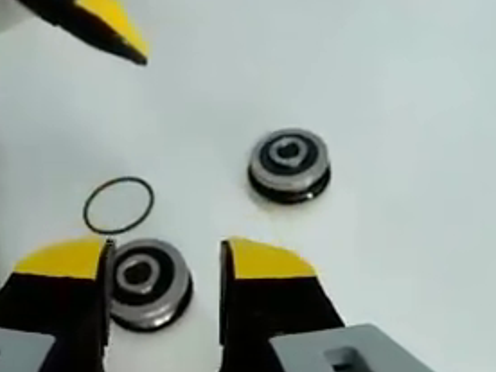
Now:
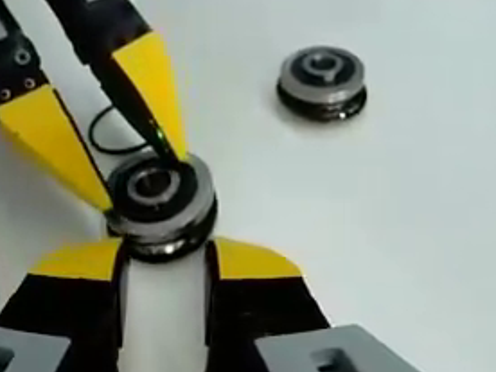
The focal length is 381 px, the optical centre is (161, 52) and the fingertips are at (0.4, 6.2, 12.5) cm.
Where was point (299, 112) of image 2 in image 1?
[269, 197]
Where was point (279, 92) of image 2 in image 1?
[250, 178]
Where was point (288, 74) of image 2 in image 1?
[257, 162]
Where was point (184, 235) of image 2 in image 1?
[166, 311]
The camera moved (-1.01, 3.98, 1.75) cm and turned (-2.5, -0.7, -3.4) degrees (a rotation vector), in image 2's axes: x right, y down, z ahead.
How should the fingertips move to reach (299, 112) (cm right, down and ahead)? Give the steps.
Same point in image 1: (269, 197)
Lens distortion: too large to triangulate
Depth ≈ 16.3 cm
Right of the camera ≈ 6.2 cm
Down from the camera ≈ 2.7 cm
Offset = (right, down, depth) - fingertips = (6.2, 2.7, 16.3) - (0.4, 6.2, 12.5) = (5.8, -3.5, 3.8) cm
Would closing now pinch that exact spot? no
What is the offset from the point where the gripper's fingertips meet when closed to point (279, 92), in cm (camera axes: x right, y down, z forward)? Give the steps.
Same point in image 1: (250, 178)
Lens distortion: too large to triangulate
Depth ≈ 17.3 cm
Right of the camera ≈ 5.6 cm
Down from the camera ≈ 1.9 cm
Offset = (right, down, depth) - fingertips = (5.6, 1.9, 17.3) - (0.4, 6.2, 12.5) = (5.2, -4.3, 4.8) cm
Would closing now pinch that exact spot? no
